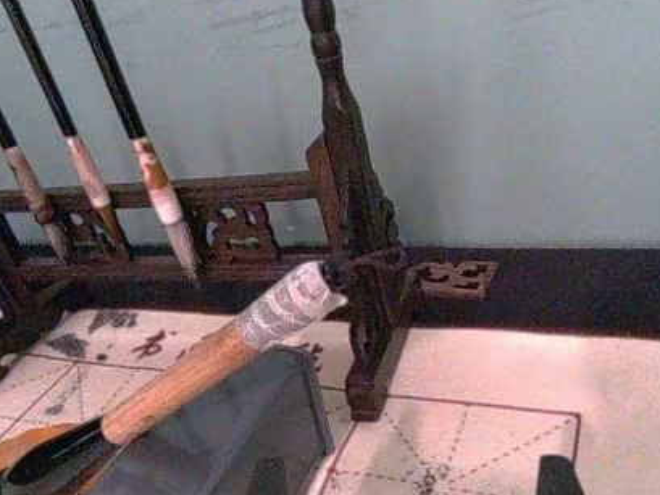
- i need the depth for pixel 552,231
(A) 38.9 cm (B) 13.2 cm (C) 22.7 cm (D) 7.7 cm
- (A)
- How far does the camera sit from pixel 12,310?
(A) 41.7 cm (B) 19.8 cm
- (A)
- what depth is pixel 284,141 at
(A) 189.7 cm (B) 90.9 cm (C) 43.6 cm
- (C)
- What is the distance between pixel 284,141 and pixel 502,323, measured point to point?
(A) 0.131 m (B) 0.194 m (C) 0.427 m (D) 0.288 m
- (B)
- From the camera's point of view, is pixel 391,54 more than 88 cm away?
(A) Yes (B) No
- (B)
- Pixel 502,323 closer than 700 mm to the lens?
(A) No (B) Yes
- (B)
